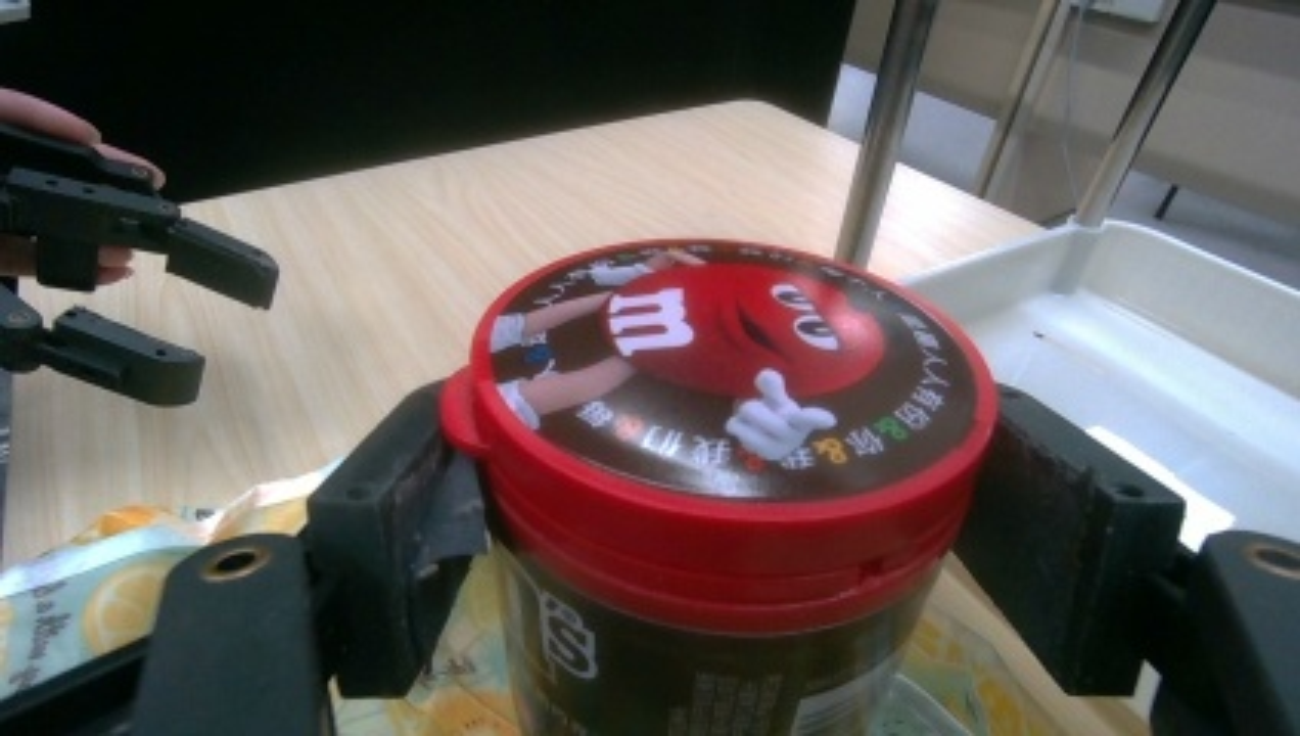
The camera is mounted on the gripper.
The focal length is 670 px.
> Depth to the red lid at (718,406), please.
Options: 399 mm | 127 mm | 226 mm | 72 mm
72 mm
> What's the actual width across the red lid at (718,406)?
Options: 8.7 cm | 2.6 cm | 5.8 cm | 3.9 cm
5.8 cm
